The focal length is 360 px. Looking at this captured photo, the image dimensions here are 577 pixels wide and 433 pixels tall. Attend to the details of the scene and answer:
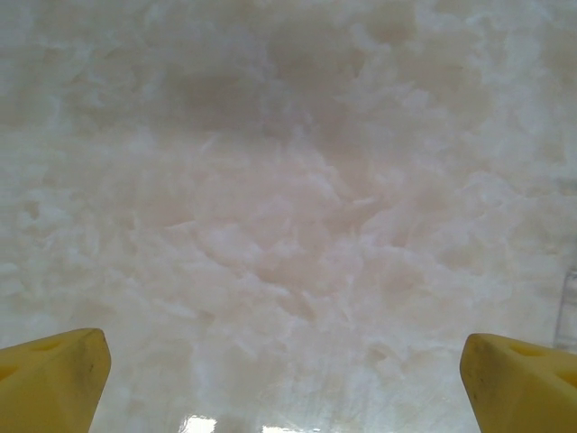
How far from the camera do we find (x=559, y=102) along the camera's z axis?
25.9cm

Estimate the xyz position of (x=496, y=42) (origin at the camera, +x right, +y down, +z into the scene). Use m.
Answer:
(0.159, -0.132, 0.261)

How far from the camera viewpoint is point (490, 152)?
10.07 inches

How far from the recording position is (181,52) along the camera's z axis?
0.259 metres

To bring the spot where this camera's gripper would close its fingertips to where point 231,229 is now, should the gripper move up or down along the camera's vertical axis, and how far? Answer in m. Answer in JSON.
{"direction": "up", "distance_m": 0.027}

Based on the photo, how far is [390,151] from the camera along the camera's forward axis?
255mm

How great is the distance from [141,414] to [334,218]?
0.189m

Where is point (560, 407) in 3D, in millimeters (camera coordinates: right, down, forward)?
(50, 33, 63)

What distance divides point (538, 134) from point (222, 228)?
240mm

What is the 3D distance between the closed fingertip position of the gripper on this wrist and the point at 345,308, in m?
0.162

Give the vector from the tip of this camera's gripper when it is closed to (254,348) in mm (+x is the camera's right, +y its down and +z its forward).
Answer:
(-20, 55, 151)

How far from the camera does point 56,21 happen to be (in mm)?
260

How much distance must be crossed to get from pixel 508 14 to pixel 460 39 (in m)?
0.042

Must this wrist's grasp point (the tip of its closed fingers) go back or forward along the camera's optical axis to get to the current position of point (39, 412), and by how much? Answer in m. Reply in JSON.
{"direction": "back", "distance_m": 0.024}

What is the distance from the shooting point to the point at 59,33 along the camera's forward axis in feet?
0.850

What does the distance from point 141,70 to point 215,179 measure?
98 mm

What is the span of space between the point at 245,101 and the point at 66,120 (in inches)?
5.15

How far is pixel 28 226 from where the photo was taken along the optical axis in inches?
9.80

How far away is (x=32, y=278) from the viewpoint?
0.809ft

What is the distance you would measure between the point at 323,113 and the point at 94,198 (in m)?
0.175

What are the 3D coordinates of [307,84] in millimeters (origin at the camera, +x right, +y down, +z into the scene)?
(18, -98, 258)

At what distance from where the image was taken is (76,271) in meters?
0.247
